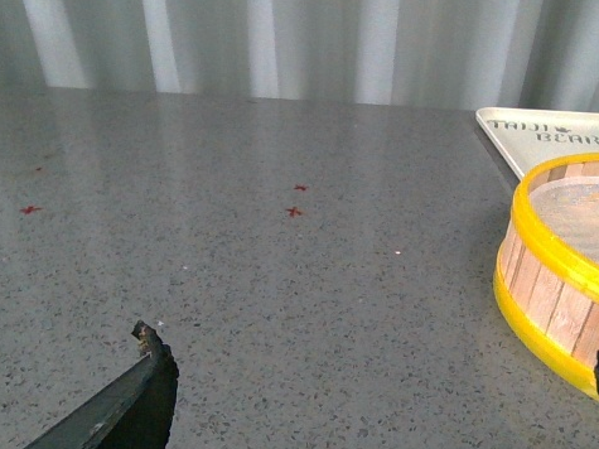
Prompt: What is the distance between the camera and pixel (510, 235)?
Response: 296 millimeters

Prompt: Give the depth of the tray at (566, 136) relative to the camera.
Response: 610 millimeters

Prompt: Quick one: depth of pixel (39, 197)?
Response: 437 millimeters

Prompt: Which object, pixel (576, 67) or pixel (425, 264), has more distance to the camera?
Response: pixel (576, 67)

Prompt: Tell me the distance between the tray at (566, 136) and pixel (39, 197).
Response: 583 millimeters

Prompt: Which is at less depth: pixel (250, 326) or pixel (570, 411)?
Response: pixel (570, 411)

